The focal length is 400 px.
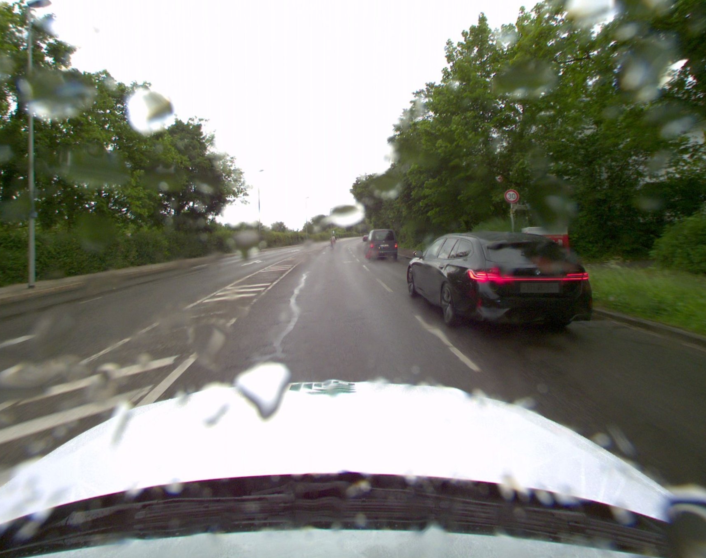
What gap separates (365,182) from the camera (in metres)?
51.8

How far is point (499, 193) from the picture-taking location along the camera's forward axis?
19529mm

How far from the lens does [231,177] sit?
1377 inches

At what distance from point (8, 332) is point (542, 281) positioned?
26.7ft

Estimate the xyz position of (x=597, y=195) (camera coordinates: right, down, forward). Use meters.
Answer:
(10.01, -3.47, 17.22)

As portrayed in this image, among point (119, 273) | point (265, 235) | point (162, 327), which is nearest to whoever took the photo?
point (162, 327)

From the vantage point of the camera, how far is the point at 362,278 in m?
12.5

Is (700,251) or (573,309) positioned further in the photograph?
(700,251)

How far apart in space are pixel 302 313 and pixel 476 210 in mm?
17536

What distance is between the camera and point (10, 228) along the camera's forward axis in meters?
14.3

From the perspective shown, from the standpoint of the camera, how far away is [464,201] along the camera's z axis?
22260 millimetres

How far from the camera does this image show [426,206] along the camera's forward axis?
25.2 meters

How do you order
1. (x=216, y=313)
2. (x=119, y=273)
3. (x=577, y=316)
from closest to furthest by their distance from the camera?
(x=577, y=316) → (x=216, y=313) → (x=119, y=273)

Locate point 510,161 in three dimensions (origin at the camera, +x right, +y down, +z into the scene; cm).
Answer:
(783, -587, 2037)

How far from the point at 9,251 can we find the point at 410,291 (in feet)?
48.6

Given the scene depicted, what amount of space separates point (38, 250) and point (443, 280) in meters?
16.8

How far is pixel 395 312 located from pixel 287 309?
6.63 feet

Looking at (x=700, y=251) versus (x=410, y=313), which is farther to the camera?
(x=700, y=251)

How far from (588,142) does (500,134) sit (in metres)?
4.12

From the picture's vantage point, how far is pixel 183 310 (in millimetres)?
7383

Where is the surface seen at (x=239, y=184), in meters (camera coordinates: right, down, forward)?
(-10.84, -8.85, 36.17)

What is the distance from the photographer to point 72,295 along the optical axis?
1053cm

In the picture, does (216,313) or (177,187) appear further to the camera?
(177,187)
